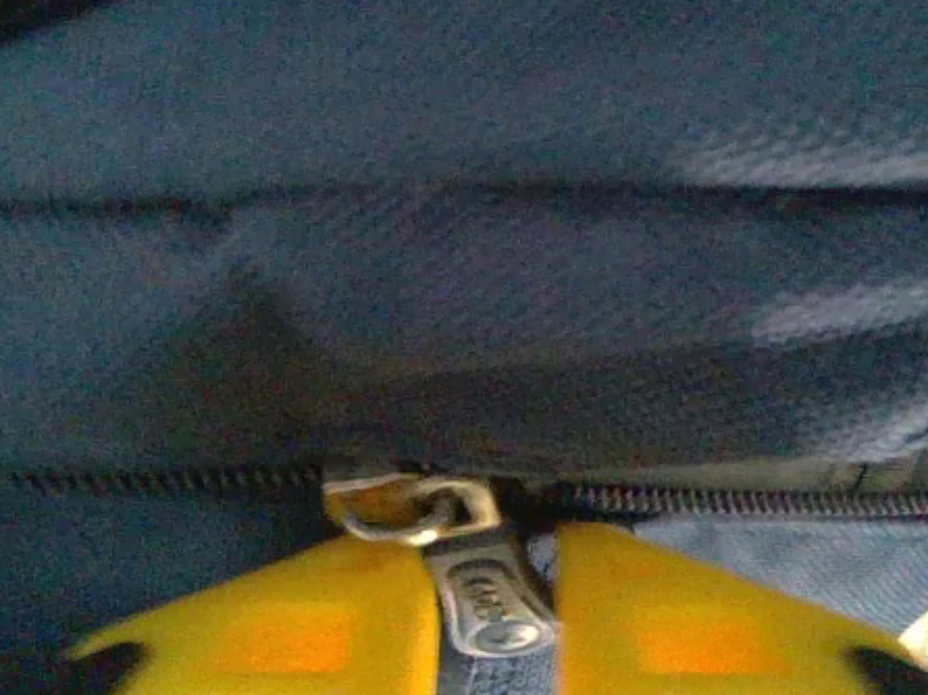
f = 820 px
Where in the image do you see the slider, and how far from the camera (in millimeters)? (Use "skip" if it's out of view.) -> (402, 506), 90 mm
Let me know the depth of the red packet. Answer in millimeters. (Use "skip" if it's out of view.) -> skip
